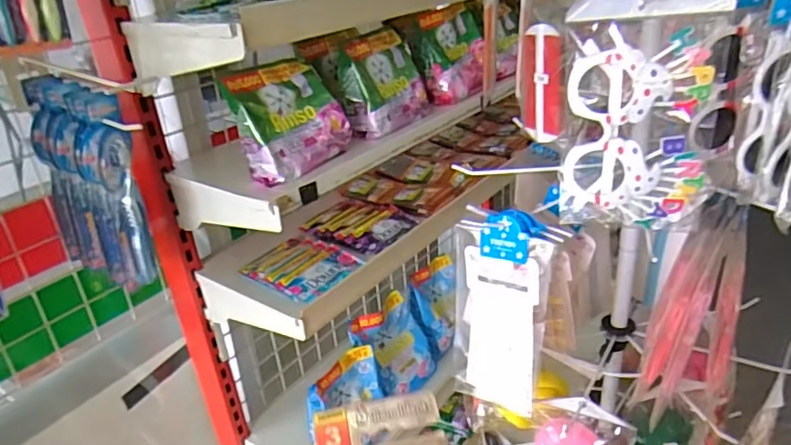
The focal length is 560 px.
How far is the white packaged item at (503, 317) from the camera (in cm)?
59.8
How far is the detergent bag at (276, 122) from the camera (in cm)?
71.2
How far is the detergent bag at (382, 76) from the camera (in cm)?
82.9
